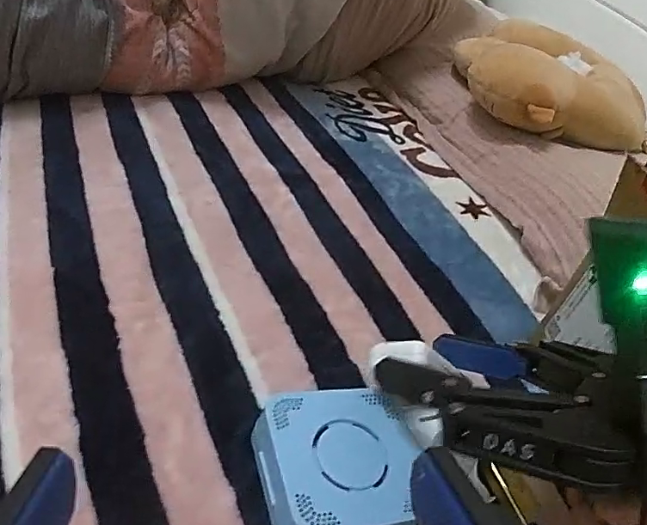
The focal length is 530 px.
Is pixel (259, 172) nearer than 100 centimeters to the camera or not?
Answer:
yep
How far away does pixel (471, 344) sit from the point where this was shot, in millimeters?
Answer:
303 millimeters
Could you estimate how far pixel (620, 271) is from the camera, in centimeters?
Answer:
17.6 centimeters
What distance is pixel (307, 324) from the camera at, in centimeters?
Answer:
34.1 centimeters
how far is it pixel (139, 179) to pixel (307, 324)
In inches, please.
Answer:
7.6 inches
